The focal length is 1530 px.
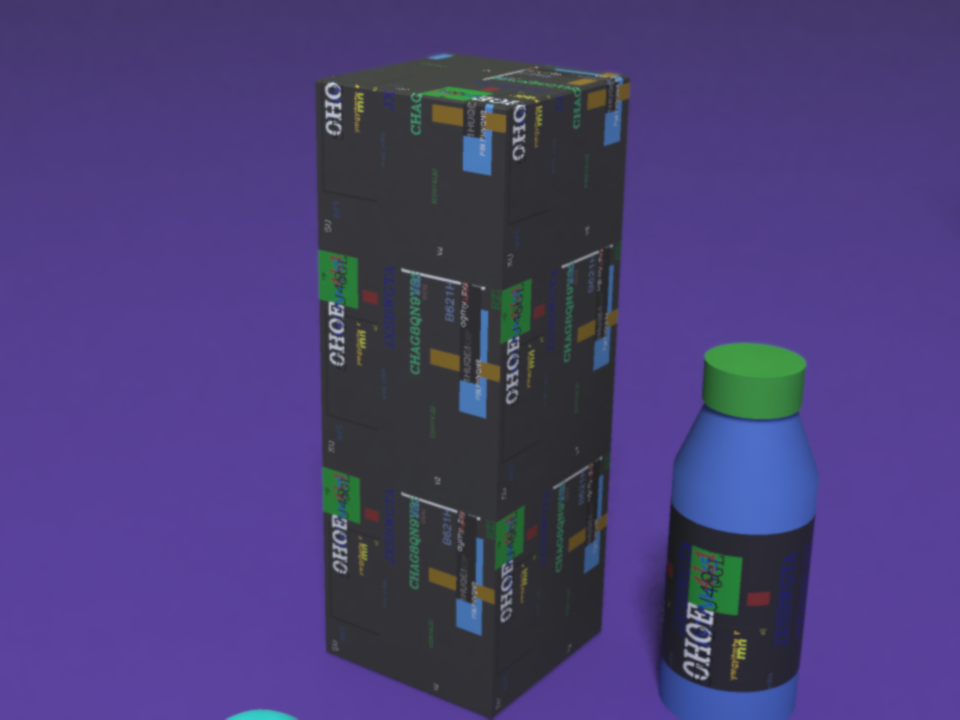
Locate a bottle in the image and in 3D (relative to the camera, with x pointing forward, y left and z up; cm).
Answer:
[739,542], at (45.3, -7.7, -5.4)

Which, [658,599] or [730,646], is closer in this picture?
[730,646]

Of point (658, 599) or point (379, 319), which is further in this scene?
point (658, 599)

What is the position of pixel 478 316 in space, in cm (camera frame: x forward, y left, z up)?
(43.9, 0.0, 1.3)

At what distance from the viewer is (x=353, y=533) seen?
493mm

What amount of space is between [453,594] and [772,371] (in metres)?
0.120

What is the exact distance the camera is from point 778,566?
45.7 cm

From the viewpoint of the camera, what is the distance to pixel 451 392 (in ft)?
1.484

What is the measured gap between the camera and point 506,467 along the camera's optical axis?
1.491 feet

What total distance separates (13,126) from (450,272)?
0.982m

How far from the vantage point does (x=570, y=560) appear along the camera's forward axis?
1.645ft

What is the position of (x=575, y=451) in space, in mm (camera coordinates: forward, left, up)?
(488, -31, -29)

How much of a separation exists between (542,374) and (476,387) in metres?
0.025

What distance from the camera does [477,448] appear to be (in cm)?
45.3

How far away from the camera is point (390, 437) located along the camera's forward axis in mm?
472

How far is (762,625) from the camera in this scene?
18.24 inches

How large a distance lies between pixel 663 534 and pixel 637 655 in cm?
9.4

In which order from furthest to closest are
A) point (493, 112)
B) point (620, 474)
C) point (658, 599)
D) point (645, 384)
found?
point (645, 384)
point (620, 474)
point (658, 599)
point (493, 112)
